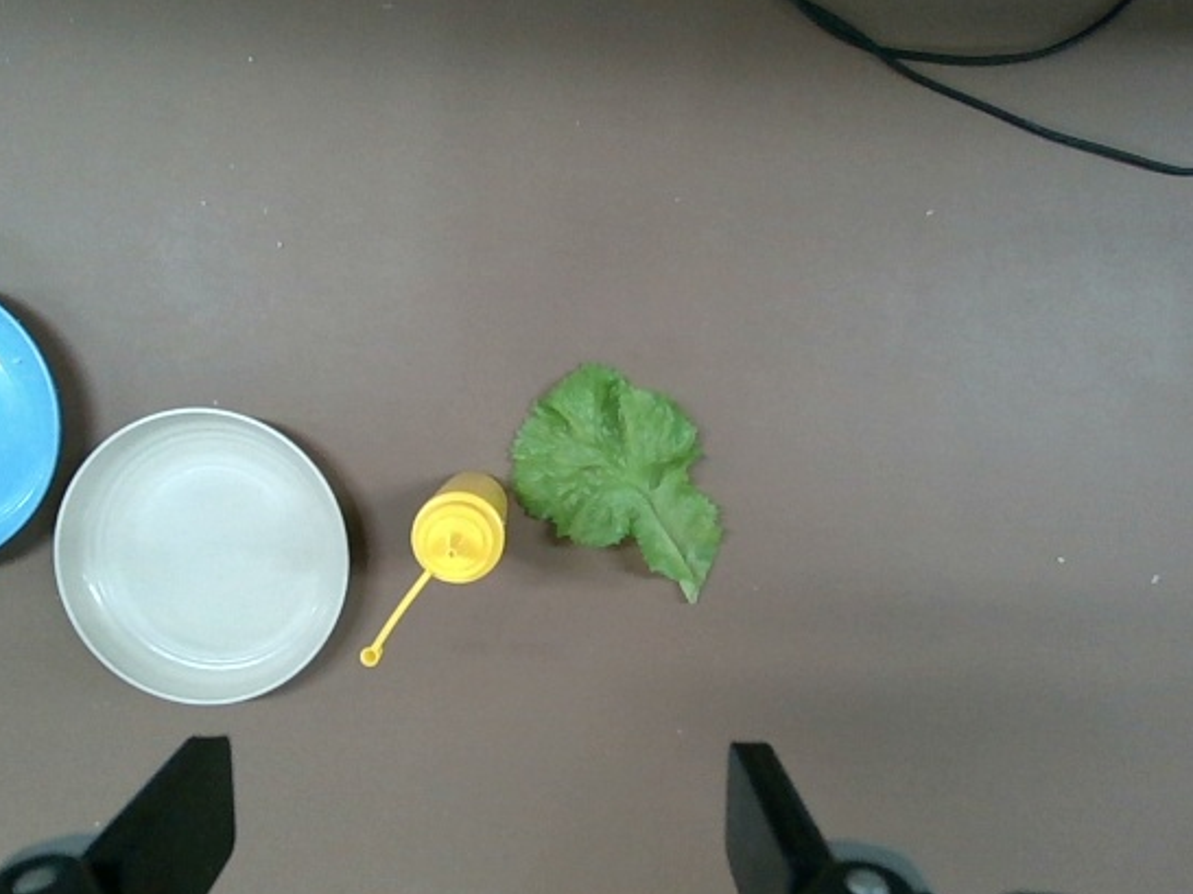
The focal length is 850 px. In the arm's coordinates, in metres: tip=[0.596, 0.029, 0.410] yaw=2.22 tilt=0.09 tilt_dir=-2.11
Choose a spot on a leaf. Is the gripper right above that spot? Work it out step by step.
Leaf: at (608, 449)
Going straight down, the gripper lands at: (541, 520)
Error right in the picture ≈ 0.045 m
Error up in the picture ≈ 0.048 m
Picture right, in the arm's axes = (cos(yaw), sin(yaw)) = (cos(2.22), sin(2.22)) = (-0.605, 0.797)
Picture up, in the arm's axes = (-sin(yaw), cos(yaw)) = (-0.797, -0.605)
Move = error right · picture right + error up · picture up = 0.045 · (-0.605, 0.797) + 0.048 · (-0.797, -0.605) = (-0.065, 0.007) m
Target = tip + move = (0.596, 0.029) + (-0.065, 0.007) = (0.531, 0.036) m
Distance to move = √((-0.065)² + 0.007²) = 0.065 m
Lined up (within 0.02 m)? 0.065 ≥ 0.02, so no
